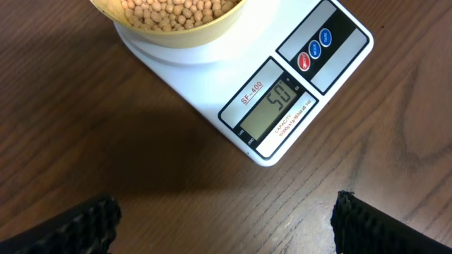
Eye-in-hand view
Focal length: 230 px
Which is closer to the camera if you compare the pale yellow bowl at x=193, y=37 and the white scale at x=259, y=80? pale yellow bowl
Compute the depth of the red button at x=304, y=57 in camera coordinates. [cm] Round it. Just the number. 19
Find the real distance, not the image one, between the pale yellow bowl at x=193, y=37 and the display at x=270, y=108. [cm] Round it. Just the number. 8
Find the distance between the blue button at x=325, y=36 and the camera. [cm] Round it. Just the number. 19
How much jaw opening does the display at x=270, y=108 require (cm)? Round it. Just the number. 2
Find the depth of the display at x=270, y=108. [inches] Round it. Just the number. 7
